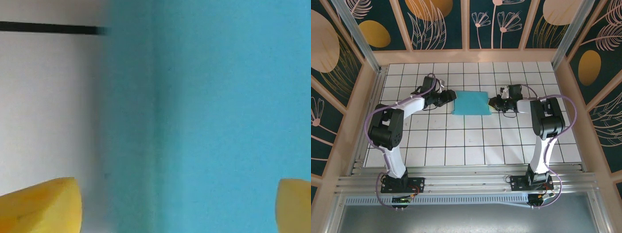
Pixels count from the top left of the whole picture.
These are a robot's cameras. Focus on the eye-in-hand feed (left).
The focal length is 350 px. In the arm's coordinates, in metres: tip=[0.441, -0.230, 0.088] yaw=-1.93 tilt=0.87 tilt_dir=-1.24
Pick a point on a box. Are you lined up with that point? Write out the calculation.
Box: at (218, 120)
Where the gripper would land if lowered vertically: (55, 152)
Offset right in the picture ≈ 0.058 m
Offset up in the picture ≈ 0.013 m
Picture right, in the arm's axes = (cos(yaw), sin(yaw)) = (cos(-1.93), sin(-1.93)) = (-0.352, -0.936)
Picture up, in the arm's axes = (-sin(yaw), cos(yaw)) = (0.936, -0.352)
Move = offset right × picture right + offset up × picture up = 0.058 × (-0.352, -0.936) + 0.013 × (0.936, -0.352) = (-0.008, -0.059) m
Goal = tip + move = (0.441, -0.230) + (-0.008, -0.059) = (0.433, -0.289) m
Distance to move = √((-0.008)² + (-0.059)²) = 0.060 m
Lined up (within 0.02 m)? 0.060 ≥ 0.02, so no
